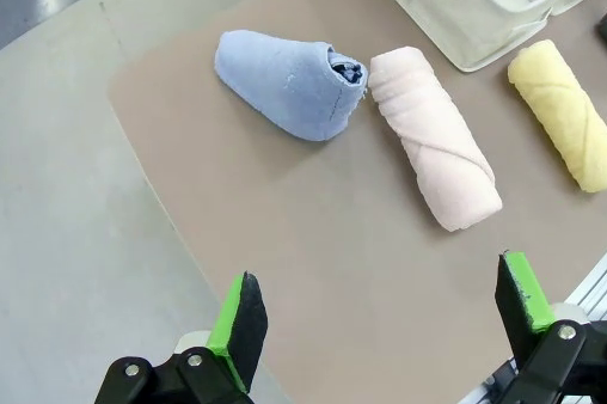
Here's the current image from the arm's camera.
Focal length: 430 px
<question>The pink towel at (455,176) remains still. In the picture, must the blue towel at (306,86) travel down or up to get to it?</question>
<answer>down</answer>
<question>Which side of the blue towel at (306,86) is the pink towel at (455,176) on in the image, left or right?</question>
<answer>right</answer>
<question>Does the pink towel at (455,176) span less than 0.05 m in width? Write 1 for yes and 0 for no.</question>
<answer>0</answer>
